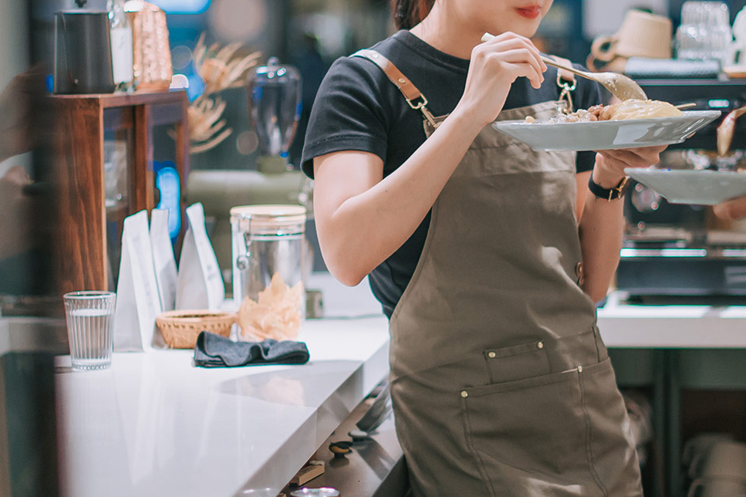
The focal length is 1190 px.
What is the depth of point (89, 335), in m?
2.063
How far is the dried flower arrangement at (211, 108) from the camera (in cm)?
310.5
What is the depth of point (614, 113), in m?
1.800
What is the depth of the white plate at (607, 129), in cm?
162.5
